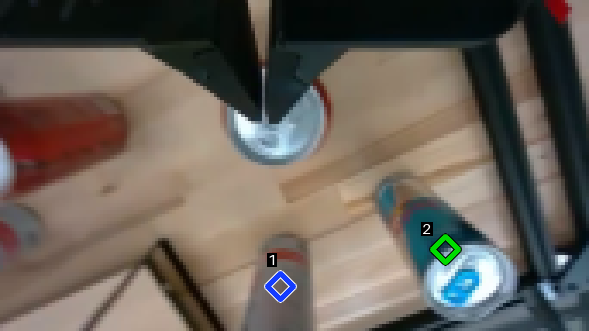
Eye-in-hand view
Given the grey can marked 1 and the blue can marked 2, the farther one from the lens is the grey can.
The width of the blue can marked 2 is 47 mm.
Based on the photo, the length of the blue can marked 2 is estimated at 122 mm.
